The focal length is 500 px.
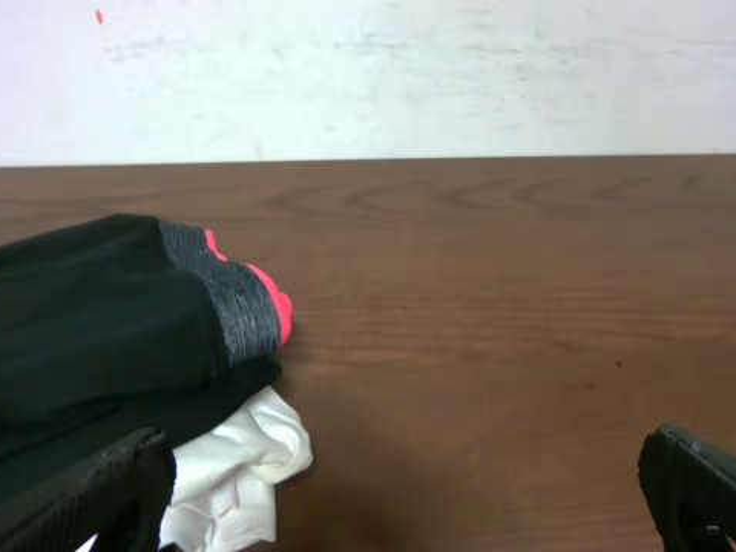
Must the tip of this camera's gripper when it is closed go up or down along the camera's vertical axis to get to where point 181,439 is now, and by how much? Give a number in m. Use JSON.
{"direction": "down", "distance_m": 0.054}

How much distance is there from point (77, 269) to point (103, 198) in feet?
0.950

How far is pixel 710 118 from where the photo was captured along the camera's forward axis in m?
0.669

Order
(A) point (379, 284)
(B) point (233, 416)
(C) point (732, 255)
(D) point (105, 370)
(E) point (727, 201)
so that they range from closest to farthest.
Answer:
(D) point (105, 370), (B) point (233, 416), (A) point (379, 284), (C) point (732, 255), (E) point (727, 201)

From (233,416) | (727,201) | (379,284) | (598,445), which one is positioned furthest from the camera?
(727,201)

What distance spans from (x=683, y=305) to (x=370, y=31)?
44.4cm

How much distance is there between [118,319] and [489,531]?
0.813ft

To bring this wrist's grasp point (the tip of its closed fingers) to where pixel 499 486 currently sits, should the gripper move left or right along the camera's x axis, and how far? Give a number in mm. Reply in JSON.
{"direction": "right", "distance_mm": 78}

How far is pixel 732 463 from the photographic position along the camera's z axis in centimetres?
7.0

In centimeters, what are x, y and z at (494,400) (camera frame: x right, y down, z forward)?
(9.6, 9.4, 36.7)

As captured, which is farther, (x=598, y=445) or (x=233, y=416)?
(x=598, y=445)

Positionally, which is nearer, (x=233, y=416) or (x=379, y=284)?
(x=233, y=416)

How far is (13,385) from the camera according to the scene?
0.809 ft

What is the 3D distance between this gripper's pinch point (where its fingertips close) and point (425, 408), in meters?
0.278

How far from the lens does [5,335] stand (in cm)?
27.2

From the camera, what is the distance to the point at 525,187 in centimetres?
61.2

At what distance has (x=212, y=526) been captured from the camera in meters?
0.281

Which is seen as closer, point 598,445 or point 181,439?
point 181,439

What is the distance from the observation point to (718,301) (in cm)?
45.2

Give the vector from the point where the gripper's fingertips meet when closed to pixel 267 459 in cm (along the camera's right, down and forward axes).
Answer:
(-6.5, 7.2, 19.8)

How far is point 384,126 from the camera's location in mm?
639

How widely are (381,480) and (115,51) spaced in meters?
0.530

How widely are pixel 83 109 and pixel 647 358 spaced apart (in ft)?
2.135

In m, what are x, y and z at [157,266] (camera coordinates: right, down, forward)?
(-0.140, -0.007, 0.345)

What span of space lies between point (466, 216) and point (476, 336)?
18.6cm

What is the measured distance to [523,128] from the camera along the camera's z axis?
0.656 metres

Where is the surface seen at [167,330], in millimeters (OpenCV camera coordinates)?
(-109, 30, 283)
